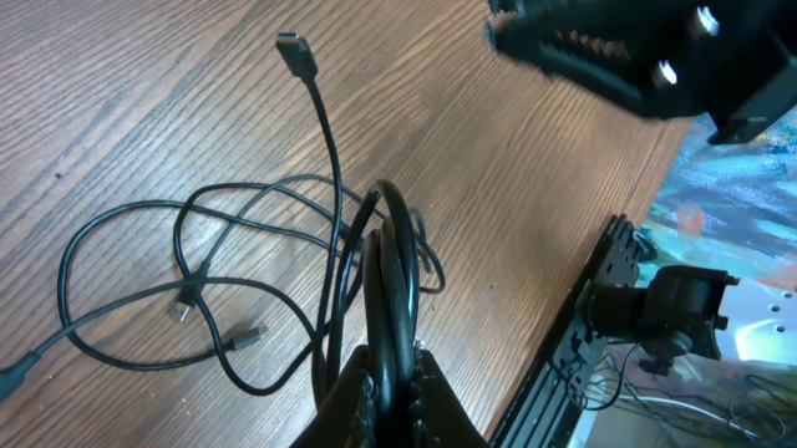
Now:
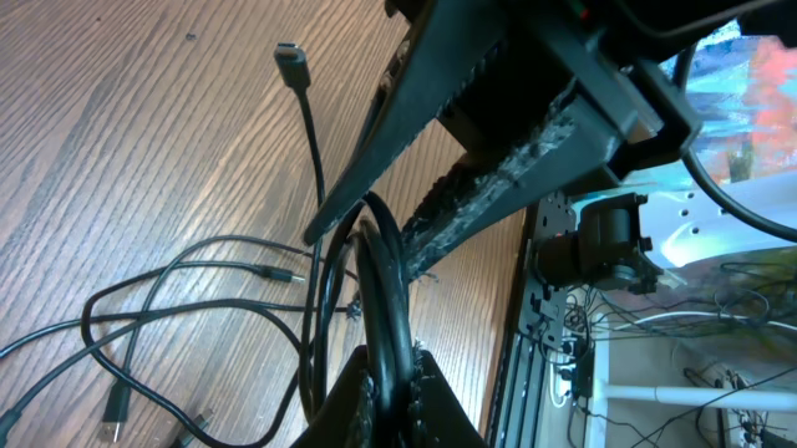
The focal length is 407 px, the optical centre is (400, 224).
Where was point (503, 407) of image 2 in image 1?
[513, 426]
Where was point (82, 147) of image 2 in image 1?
[232, 50]
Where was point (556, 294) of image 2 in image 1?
[597, 340]
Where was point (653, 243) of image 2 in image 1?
[728, 324]
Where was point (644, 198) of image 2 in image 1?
[735, 280]
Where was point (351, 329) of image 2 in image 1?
hidden
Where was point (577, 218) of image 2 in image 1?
[642, 275]
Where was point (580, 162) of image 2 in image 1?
moved
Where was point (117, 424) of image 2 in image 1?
[187, 307]
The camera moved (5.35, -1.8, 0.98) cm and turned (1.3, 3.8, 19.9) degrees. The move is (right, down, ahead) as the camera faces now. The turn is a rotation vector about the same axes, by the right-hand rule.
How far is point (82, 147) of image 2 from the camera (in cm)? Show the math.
Same point in image 1: (232, 50)
Lens distortion: small
Without the rotation = (232, 50) rotated by (-1.3, -3.8, -19.9) degrees = (152, 129)
Disparity in x = 152 - 82 = 70 px
Pixels from centre = 152 - 400 = -248 px
Depth = (focal length * move right - pixels from centre * move ahead) / disparity = (407 * 5.35 - (-248) * 0.98) / 70 = (2177.45 - (-243.04)) / 70 = 2420.49 / 70 = 34.6 cm
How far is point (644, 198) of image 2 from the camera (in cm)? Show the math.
Same point in image 1: (735, 280)
Lens distortion: small
Without the rotation = (735, 280) rotated by (-1.3, -3.8, -19.9) degrees = (693, 179)
Disparity in x = 693 - 644 = 49 px
Pixels from centre = 693 - 400 = 293 px
Depth = (focal length * move right - pixels from centre * move ahead) / disparity = (407 * 5.35 - 293 * 0.98) / 49 = (2177.45 - 287.14) / 49 = 1890.31 / 49 = 38.6 cm
